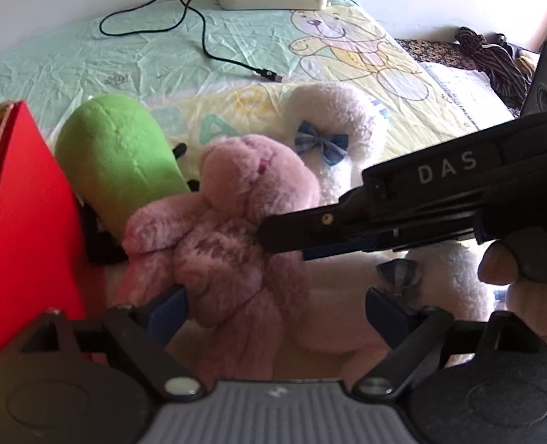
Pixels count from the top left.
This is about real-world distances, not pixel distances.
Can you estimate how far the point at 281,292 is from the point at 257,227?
3.4 cm
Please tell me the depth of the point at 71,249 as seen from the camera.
16.5 cm
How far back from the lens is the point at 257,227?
15.8 cm
